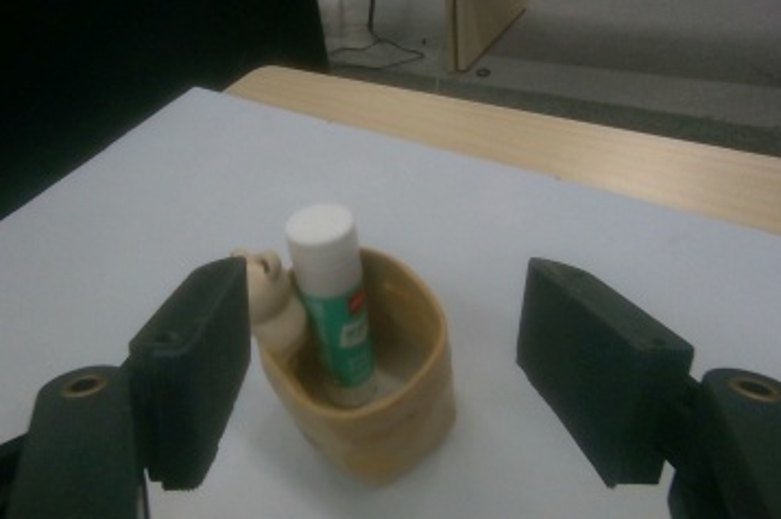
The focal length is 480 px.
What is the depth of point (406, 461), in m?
0.196
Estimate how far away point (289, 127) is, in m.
0.428
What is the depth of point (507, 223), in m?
0.299
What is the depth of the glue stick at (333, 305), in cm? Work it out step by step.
True span ≈ 2.3 cm
Edges: (308, 311), (366, 299)
Span in pixels = √((366 - 308)² + (311 - 299)²) = 59 px
Depth = focal length × true span / span in pixels = 480 × 2.3 / 59 = 18.7 cm
